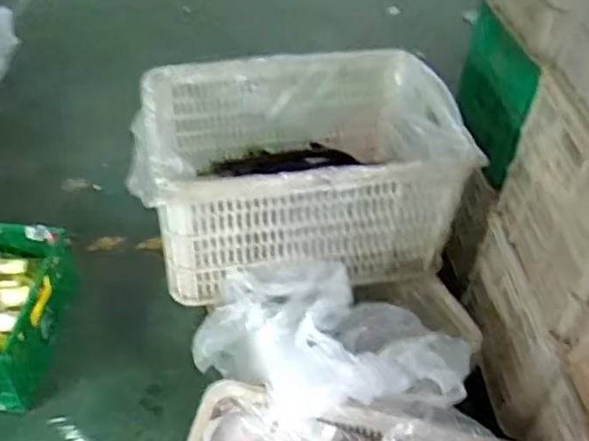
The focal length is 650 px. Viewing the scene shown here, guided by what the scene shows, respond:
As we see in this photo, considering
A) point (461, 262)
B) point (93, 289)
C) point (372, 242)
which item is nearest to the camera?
point (372, 242)

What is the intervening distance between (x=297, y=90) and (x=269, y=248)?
1.406 ft

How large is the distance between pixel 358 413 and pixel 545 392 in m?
0.372

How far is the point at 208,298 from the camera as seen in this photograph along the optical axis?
4.488ft

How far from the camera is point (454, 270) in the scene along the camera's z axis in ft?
6.003

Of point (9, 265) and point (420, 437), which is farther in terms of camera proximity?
point (9, 265)

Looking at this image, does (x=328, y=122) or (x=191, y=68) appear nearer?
(x=191, y=68)

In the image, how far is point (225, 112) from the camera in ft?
5.037

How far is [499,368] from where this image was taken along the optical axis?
4.931 ft

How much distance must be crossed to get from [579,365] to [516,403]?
1.067ft

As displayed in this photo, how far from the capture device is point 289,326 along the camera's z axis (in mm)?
1241

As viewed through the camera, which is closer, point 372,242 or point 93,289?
point 372,242

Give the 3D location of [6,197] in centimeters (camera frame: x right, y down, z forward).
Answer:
(-99.9, -7.8, 223.1)

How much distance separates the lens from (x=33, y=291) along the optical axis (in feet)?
5.068

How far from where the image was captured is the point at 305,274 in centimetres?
133.6

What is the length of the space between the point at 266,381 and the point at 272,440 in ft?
0.361

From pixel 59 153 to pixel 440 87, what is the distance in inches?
62.19

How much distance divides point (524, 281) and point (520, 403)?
0.270 meters

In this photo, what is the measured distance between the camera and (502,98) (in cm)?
151.8

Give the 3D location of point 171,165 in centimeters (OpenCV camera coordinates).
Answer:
(-22.3, -10.0, 117.2)

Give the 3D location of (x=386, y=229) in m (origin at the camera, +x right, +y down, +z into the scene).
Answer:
(0.191, 0.018, 1.359)

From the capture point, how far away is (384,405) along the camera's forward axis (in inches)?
47.35

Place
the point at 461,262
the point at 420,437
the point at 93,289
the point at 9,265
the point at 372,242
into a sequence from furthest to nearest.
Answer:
the point at 93,289
the point at 461,262
the point at 9,265
the point at 372,242
the point at 420,437
